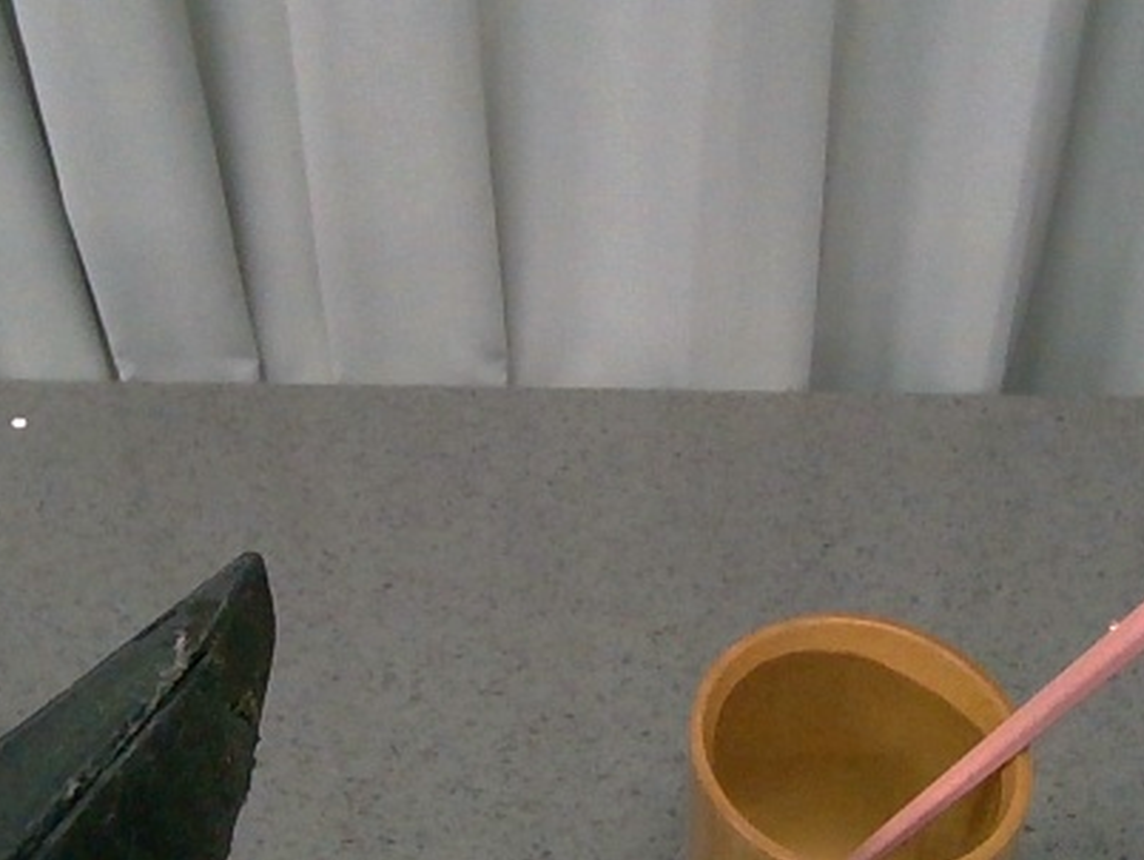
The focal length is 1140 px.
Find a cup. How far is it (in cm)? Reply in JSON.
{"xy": [826, 716], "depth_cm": 32.2}
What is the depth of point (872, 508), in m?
0.545
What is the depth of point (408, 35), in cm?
52.8
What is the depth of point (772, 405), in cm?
62.0
